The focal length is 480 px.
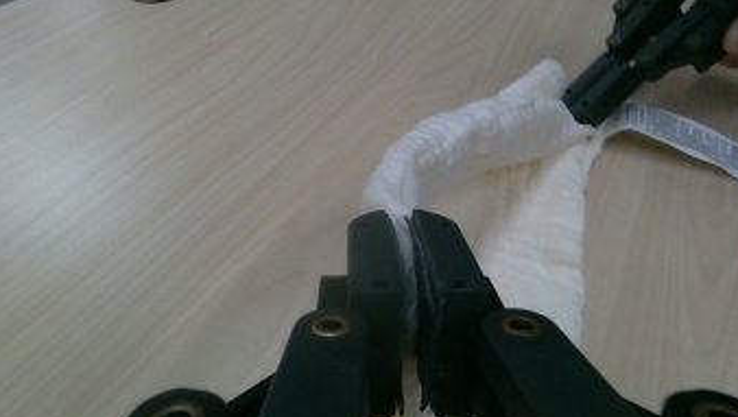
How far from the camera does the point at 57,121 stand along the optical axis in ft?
0.928

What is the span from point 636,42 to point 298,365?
0.288 m

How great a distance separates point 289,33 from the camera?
0.365 m

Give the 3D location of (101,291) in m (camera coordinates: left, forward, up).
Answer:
(0.118, 0.204, -0.037)

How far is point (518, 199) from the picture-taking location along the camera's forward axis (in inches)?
9.73

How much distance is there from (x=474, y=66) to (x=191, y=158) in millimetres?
207

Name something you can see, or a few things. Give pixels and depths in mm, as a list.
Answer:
- fabric (503, 136): 226 mm

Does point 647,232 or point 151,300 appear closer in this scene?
point 151,300

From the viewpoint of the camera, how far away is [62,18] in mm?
369

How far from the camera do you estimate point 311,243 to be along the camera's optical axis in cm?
22.9

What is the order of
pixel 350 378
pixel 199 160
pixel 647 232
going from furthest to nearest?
pixel 199 160, pixel 647 232, pixel 350 378

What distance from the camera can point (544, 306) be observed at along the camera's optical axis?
206 mm

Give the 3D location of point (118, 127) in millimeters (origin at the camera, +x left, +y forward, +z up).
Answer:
(151, 281, 49)

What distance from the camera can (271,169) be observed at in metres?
0.263

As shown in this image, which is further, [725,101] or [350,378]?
[725,101]

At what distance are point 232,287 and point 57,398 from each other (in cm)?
7.7

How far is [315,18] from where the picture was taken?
384 millimetres

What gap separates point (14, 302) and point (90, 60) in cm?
20.2
